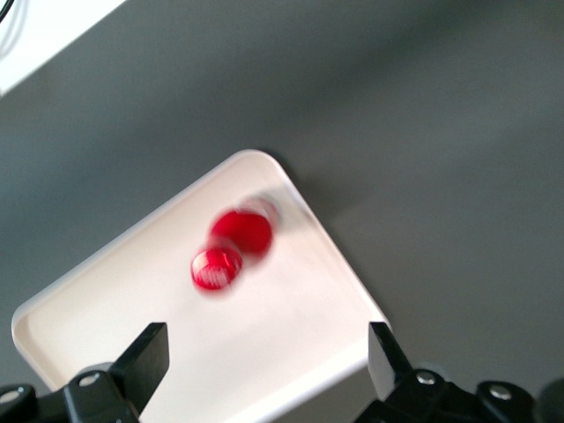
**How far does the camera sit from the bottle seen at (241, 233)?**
25.1 cm

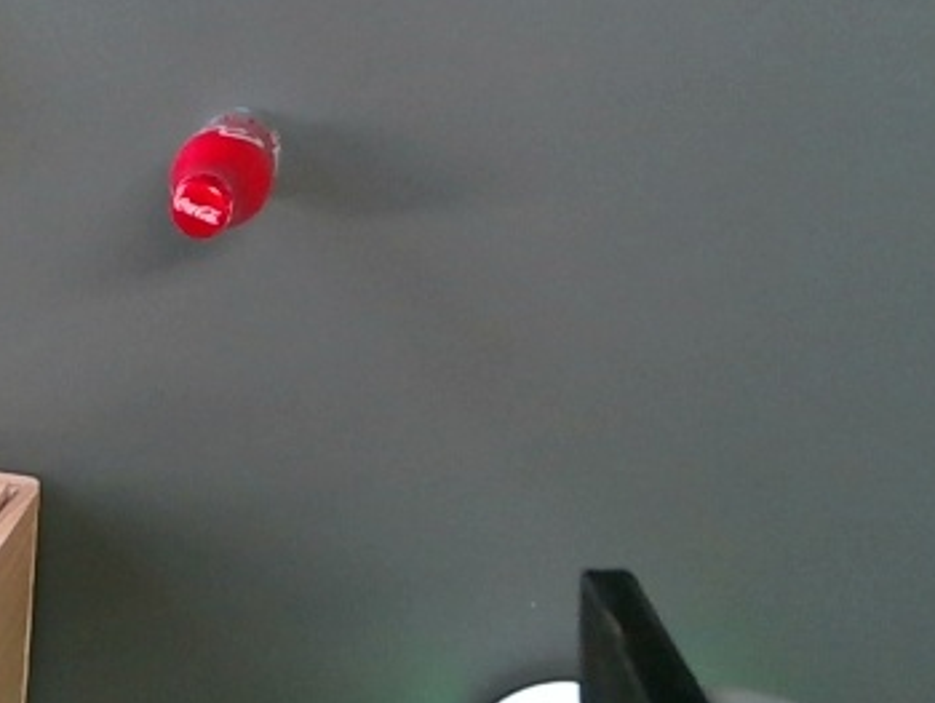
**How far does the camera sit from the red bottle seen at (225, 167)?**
49.5 cm

